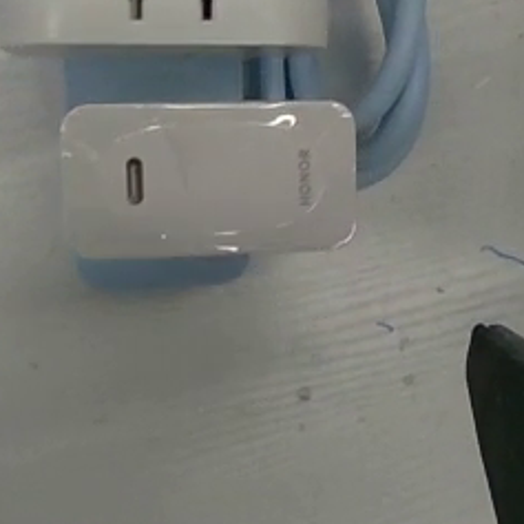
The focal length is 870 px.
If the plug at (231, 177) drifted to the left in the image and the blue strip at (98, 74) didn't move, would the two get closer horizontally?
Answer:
yes
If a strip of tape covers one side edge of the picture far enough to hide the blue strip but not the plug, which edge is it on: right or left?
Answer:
left
